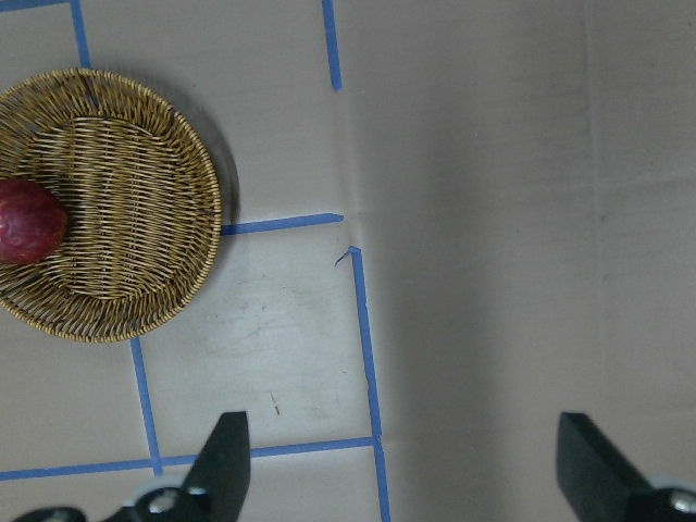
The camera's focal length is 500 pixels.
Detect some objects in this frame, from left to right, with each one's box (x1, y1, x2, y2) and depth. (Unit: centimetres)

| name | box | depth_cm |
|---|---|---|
| brown wicker basket | [0, 69, 222, 343] | 48.6 |
| red apple | [0, 178, 67, 264] | 43.8 |

